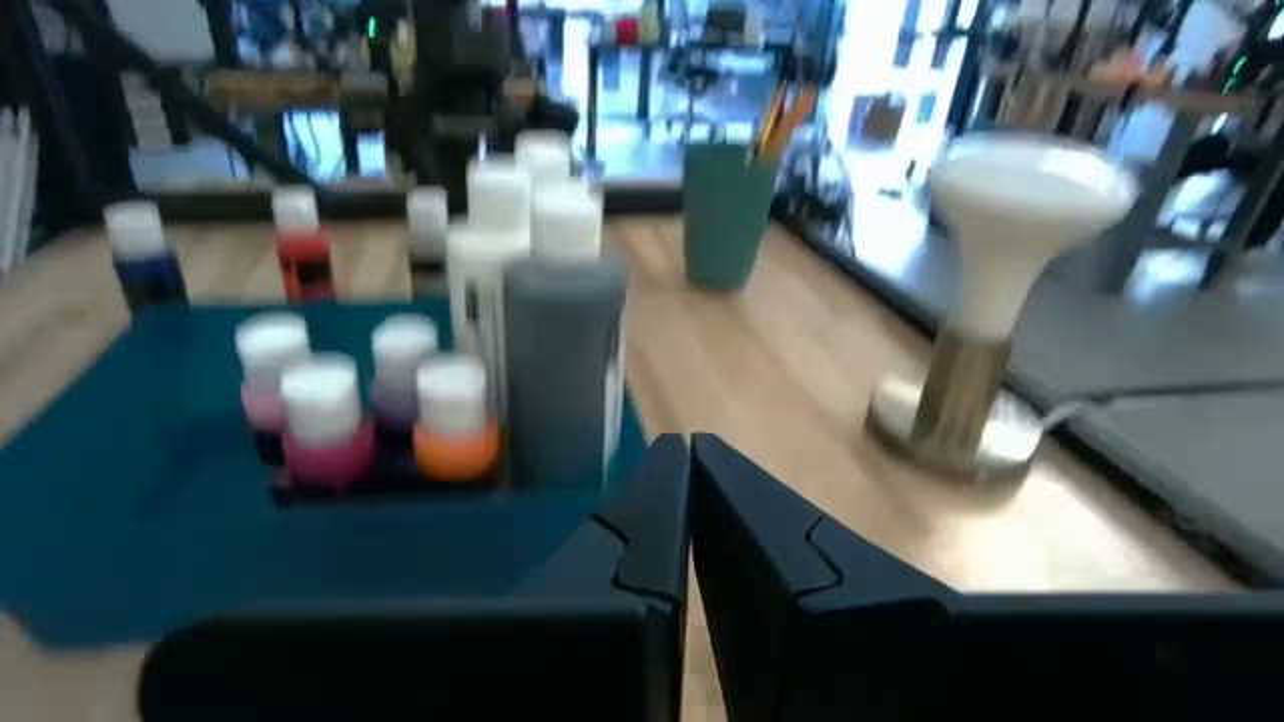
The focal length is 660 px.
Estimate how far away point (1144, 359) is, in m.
2.612
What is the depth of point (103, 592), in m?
0.231
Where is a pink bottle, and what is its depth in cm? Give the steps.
Position in the image: (328, 440)
Edge pixels: (325, 353), (330, 490)
Size in pixels = sqrt((330 - 325)^2 + (490 - 353)^2) = 137 px
Actual size: about 5.2 cm
Depth = focal length * actual size / size in pixels = 660 * 5.2 / 137 = 25.1 cm
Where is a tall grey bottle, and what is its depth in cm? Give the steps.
Position in the image: (564, 283)
Edge pixels: (506, 336), (622, 336)
Size in pixels = 622 - 506 = 116 px
Actual size: about 4.5 cm
Depth = focal length * actual size / size in pixels = 660 * 4.5 / 116 = 25.6 cm
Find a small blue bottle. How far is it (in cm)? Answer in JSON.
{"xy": [149, 271], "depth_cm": 39.7}
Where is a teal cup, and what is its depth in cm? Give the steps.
Position in the image: (729, 181)
Edge pixels: (684, 213), (768, 220)
Size in pixels = sqrt((768 - 684)^2 + (220 - 213)^2) = 84 px
Actual size: about 7.2 cm
Depth = focal length * actual size / size in pixels = 660 * 7.2 / 84 = 56.6 cm
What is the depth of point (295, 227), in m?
0.442
